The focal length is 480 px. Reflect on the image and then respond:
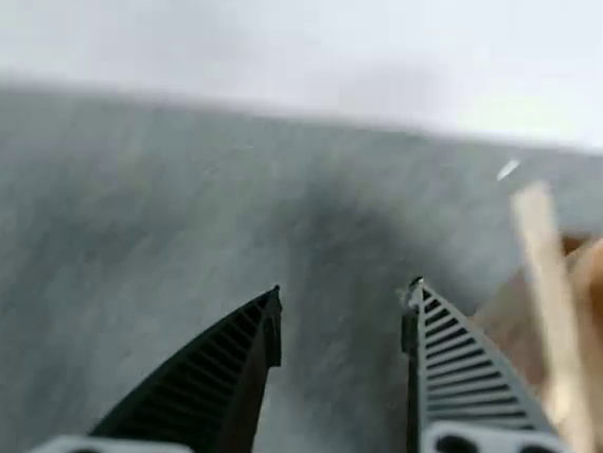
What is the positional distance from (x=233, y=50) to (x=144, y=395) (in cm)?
29.3

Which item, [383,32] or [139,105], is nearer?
[383,32]

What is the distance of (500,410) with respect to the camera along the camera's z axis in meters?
0.079

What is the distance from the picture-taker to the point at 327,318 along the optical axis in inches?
12.29

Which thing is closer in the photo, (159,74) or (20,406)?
(20,406)

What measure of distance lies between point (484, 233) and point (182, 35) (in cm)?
24.7

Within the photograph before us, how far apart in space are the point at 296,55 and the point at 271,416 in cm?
23.7

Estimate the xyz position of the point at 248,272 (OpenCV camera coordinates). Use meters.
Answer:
(-0.036, 0.031, 0.326)

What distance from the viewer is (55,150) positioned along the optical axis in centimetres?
36.1

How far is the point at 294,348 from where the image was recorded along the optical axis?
1.004 feet

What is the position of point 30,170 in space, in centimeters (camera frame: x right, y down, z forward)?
(-20.0, -4.1, 35.6)

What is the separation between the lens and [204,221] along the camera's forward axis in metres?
0.341

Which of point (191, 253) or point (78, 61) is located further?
point (78, 61)

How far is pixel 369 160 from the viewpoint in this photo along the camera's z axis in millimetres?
353

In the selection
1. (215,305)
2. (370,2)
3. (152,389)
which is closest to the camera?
(152,389)

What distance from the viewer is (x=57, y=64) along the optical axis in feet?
1.227

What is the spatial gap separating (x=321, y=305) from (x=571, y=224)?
180mm

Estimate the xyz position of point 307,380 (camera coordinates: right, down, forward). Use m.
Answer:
(0.004, 0.096, 0.298)

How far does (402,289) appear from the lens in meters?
0.317

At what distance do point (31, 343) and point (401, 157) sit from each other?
0.925 ft

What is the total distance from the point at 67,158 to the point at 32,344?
0.135 metres

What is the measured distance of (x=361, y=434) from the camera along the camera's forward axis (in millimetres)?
283

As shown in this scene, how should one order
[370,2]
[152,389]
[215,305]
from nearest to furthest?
[152,389]
[370,2]
[215,305]
